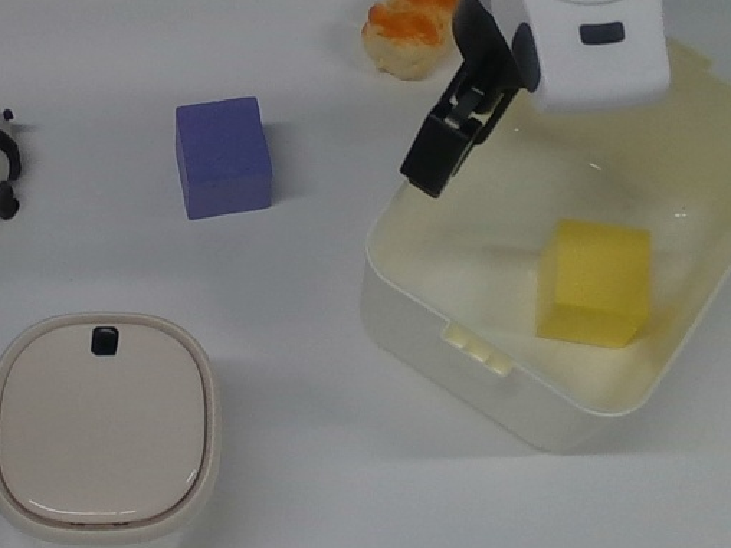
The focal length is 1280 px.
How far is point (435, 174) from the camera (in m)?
0.73
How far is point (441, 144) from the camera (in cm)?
70.6
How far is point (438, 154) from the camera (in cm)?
71.4
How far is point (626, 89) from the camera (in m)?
0.60
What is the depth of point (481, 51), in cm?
68.0
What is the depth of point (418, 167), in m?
0.74
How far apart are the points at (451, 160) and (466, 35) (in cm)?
7.1
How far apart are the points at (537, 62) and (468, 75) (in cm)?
9.9
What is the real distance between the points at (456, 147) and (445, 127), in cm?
1.4
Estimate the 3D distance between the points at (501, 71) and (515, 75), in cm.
0.8
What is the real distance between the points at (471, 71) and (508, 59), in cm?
2.9
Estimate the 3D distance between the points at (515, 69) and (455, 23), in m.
0.04
